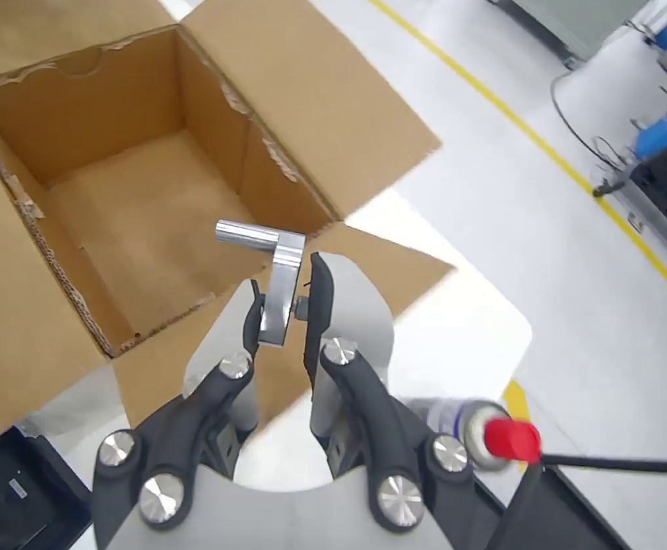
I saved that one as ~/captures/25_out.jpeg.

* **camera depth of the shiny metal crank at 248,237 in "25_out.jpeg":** 0.4 feet
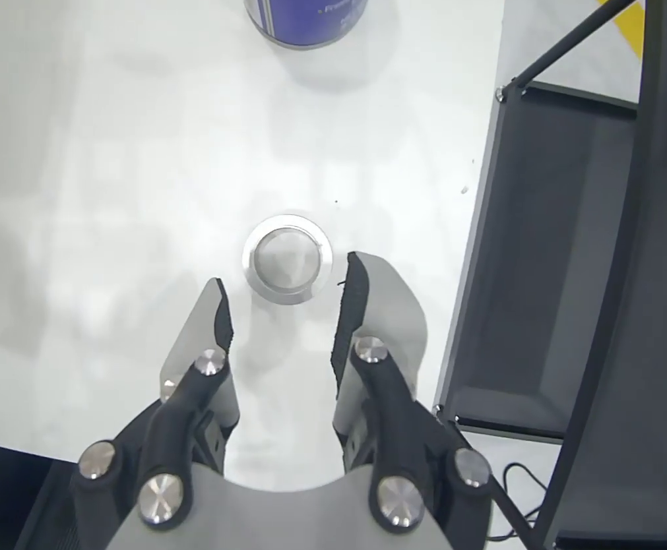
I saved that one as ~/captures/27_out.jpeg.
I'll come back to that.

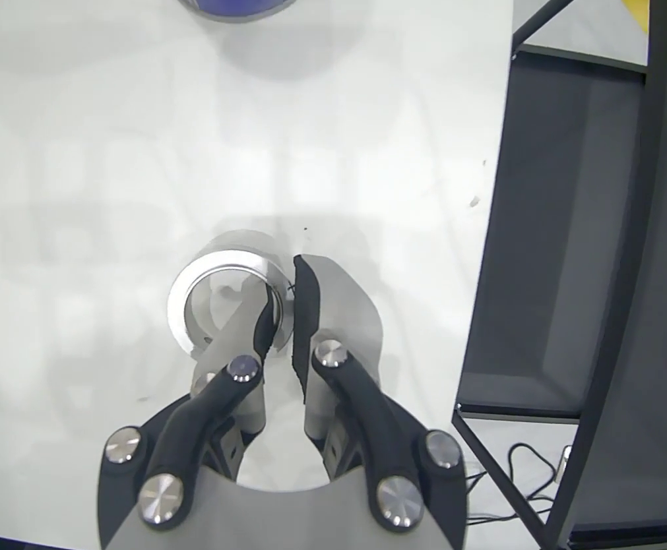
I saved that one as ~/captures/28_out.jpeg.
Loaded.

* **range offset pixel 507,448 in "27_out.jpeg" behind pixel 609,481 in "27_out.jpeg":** 1.5 feet
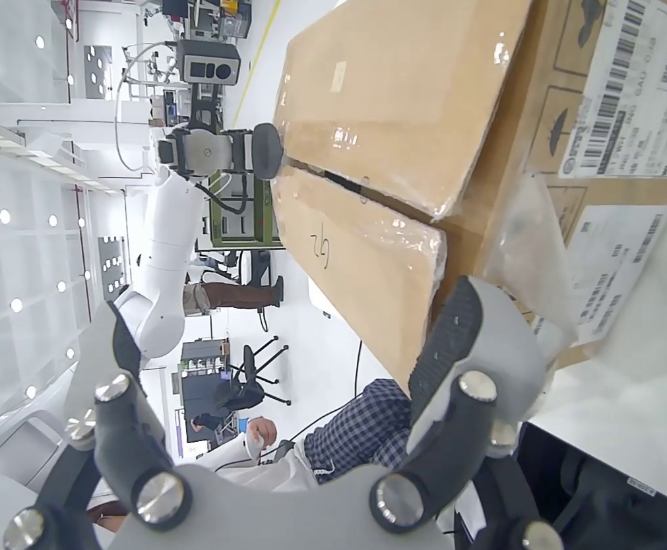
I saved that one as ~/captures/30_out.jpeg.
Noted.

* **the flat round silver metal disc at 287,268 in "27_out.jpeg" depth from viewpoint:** 0.6 feet
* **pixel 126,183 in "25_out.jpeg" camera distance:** 1.3 feet
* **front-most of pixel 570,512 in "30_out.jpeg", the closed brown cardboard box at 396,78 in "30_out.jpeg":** The closed brown cardboard box at 396,78 in "30_out.jpeg"
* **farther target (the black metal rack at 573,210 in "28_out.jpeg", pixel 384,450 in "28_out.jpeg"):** The black metal rack at 573,210 in "28_out.jpeg"
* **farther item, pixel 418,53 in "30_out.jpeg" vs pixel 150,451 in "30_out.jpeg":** Pixel 418,53 in "30_out.jpeg"
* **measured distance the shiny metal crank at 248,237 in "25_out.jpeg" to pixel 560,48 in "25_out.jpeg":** 13.1 feet
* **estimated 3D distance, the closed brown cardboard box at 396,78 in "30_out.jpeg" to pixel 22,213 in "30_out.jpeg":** 21.8 feet
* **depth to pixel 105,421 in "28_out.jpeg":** 0.5 feet
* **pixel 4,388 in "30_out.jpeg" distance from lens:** 12.3 feet
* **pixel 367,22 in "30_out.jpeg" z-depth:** 0.6 feet
